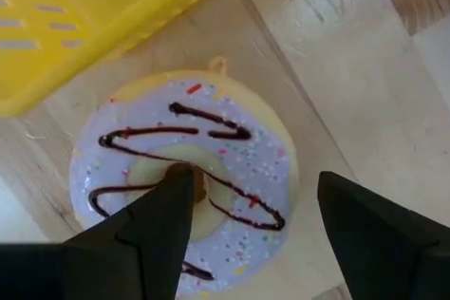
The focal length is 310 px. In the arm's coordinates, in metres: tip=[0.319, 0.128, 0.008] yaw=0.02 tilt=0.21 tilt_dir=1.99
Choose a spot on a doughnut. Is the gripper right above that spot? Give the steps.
Doughnut: pixel (208, 147)
Spot straight below the gripper: (257, 183)
Gap right in the image ≈ -0.016 m
Gap up in the image ≈ 0.014 m
Image right, in the arm's axes = (cos(yaw), sin(yaw)) = (cos(0.02), sin(0.02)) = (1.000, 0.020)
Image up, in the arm's axes = (-sin(yaw), cos(yaw)) = (-0.020, 1.000)
Move = gap right × image right + gap up × image up = -0.016 × (1.000, 0.020) + 0.014 × (-0.020, 1.000) = (-0.016, 0.014) m
Target = tip + move = (0.319, 0.128) + (-0.016, 0.014) = (0.303, 0.142) m
Distance to move = √((-0.016)² + 0.014²) = 0.021 m
Lined up (within 0.02 m)? 0.021 ≥ 0.02, so no
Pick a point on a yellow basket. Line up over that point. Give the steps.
Yellow basket: pixel (66, 15)
Spot straight below the gripper: (257, 183)
Gap right in the image ≈ -0.074 m
Gap up in the image ≈ 0.060 m
Image right, in the arm's axes = (cos(yaw), sin(yaw)) = (cos(0.02), sin(0.02)) = (1.000, 0.020)
Image up, in the arm's axes = (-sin(yaw), cos(yaw)) = (-0.020, 1.000)
Move = gap right × image right + gap up × image up = -0.074 × (1.000, 0.020) + 0.060 × (-0.020, 1.000) = (-0.075, 0.059) m
Target = tip + move = (0.319, 0.128) + (-0.075, 0.059) = (0.244, 0.187) m
Distance to move = √((-0.075)² + 0.059²) = 0.095 m
Lined up before moving (within 0.02 m)? 0.095 ≥ 0.02, so no
